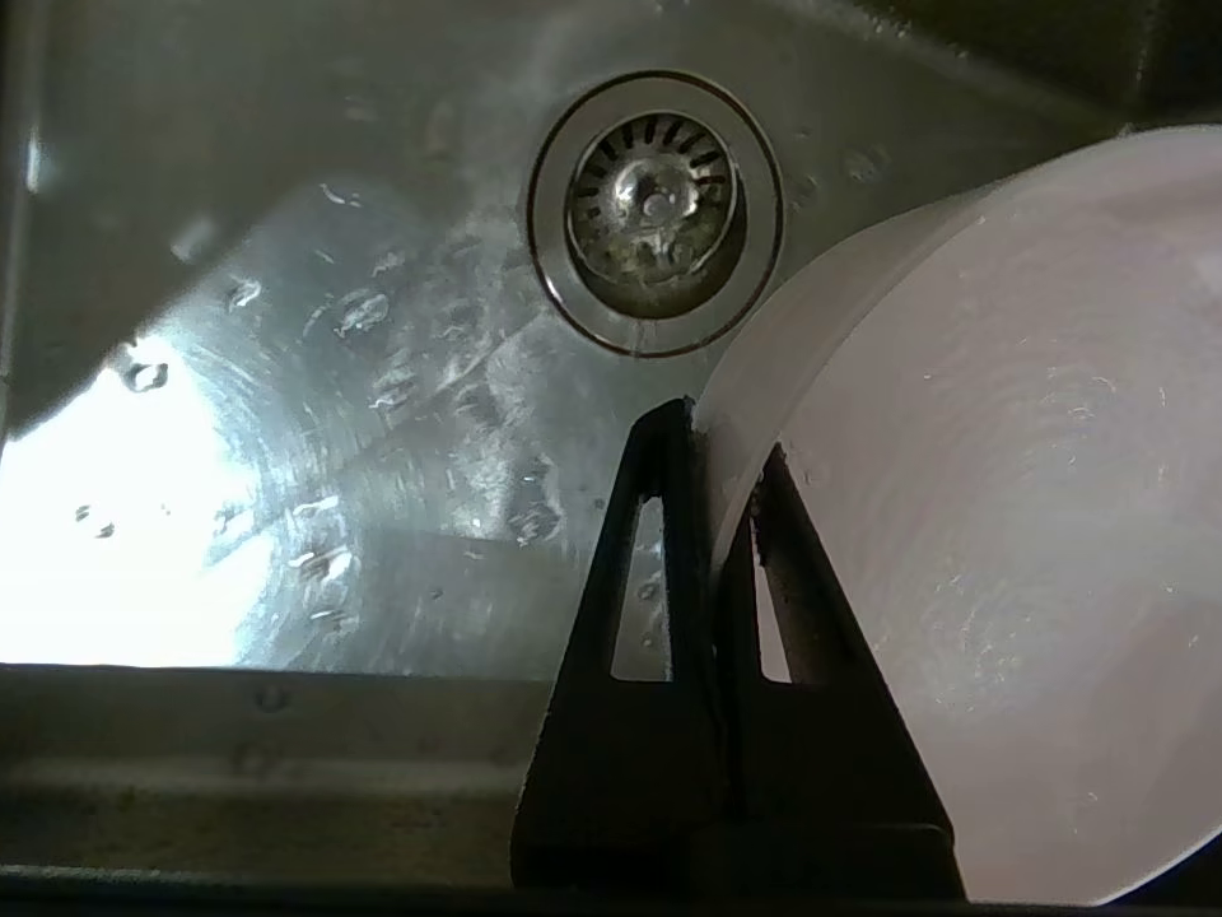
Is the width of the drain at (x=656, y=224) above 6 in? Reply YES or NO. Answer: NO
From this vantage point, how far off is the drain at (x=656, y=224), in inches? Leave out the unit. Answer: 14.1
